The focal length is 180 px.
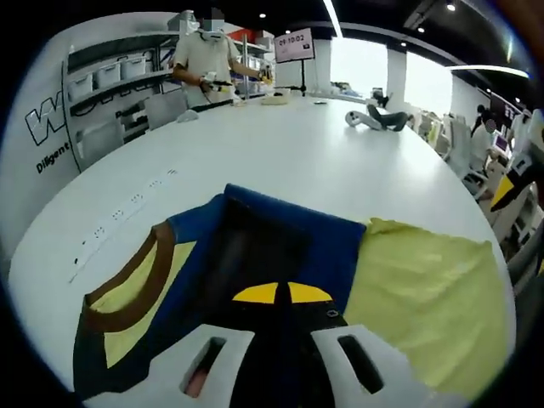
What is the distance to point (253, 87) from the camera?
3.166 meters

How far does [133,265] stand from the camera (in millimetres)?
123

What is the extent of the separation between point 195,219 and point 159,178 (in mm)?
159

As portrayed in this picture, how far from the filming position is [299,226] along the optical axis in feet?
0.508

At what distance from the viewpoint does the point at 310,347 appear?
1.90 inches

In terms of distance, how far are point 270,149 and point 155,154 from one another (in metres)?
0.294

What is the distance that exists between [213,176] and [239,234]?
13.3cm

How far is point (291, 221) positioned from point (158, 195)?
0.195 metres

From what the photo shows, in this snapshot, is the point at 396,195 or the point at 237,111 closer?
the point at 396,195

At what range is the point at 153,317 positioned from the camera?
3.49 inches

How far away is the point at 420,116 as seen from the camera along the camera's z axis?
3243 millimetres

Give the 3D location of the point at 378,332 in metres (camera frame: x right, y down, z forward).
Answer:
(0.069, 0.088, 0.084)

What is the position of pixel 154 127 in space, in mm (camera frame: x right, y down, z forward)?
(-1217, -763, 1376)

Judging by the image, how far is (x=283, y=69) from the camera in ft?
13.023

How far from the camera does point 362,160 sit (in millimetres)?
296

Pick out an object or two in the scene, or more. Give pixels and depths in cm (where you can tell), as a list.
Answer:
- screen [294,44]
- person [206,58]: 83.8 cm
- blue template [305,234]: 14.9 cm
- brown collar [136,285]: 10.7 cm

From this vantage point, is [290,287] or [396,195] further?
[396,195]
